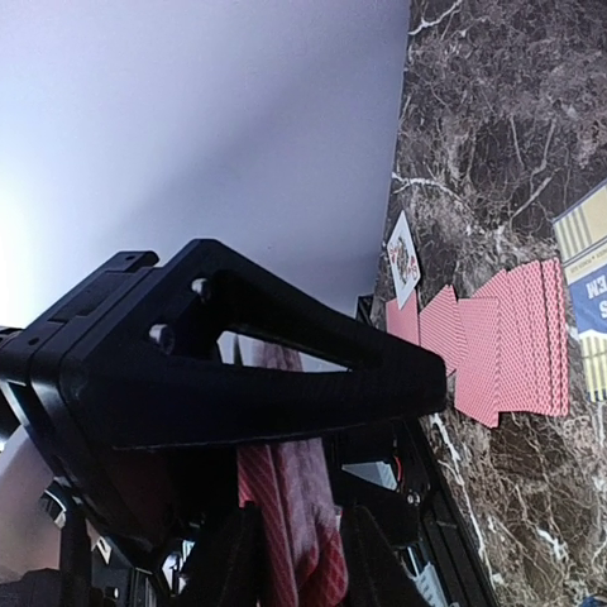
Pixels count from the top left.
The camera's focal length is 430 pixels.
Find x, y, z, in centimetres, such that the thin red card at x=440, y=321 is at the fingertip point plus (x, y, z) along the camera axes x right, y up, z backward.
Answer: (12.2, 3.7, -26.7)
